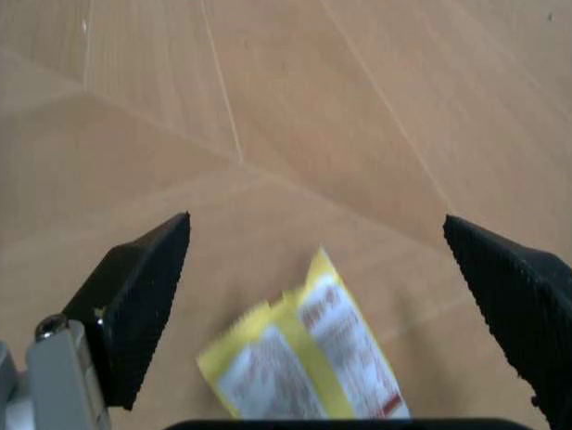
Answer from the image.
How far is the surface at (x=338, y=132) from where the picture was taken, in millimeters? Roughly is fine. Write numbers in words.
two hundred fifty-seven millimetres
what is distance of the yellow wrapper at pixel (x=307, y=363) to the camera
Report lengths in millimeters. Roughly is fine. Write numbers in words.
one hundred sixty-three millimetres
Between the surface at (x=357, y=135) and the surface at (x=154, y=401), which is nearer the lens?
the surface at (x=154, y=401)
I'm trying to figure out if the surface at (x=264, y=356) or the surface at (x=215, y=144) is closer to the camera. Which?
the surface at (x=264, y=356)
